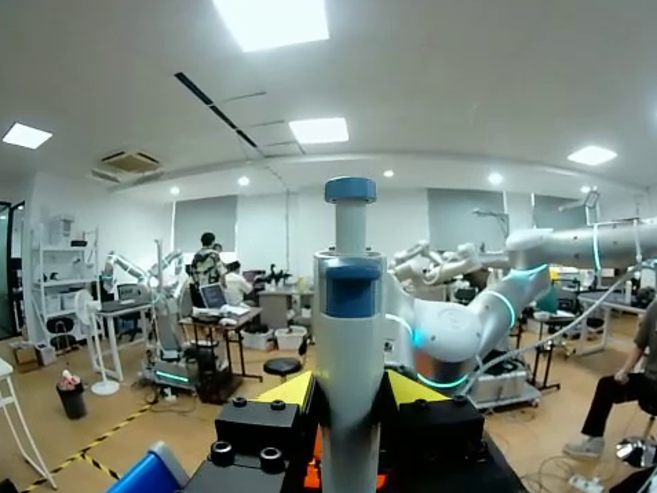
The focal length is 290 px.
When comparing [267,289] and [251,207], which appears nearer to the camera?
[267,289]

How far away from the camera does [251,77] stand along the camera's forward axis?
1.976m

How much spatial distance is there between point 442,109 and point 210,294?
2.787 m

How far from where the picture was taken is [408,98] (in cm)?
234.6

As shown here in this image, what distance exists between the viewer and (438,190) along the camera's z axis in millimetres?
5124

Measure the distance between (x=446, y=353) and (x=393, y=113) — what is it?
281.2 centimetres

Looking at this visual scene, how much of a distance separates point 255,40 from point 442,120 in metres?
2.097

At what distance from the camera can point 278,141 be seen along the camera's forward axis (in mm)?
3368

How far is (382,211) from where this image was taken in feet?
16.953

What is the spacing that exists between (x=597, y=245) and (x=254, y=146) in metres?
3.637

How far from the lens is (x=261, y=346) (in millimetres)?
3601

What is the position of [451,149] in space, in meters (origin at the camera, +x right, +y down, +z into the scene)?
(1.606, -1.318, 3.503)

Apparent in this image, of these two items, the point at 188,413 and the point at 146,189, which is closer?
the point at 188,413

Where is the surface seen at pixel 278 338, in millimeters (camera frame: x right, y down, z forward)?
(-656, 1186, 3648)

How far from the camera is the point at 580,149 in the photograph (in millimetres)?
2634

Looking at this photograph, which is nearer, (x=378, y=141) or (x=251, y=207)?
(x=378, y=141)

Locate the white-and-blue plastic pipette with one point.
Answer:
[347,335]

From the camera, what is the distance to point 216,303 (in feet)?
8.005
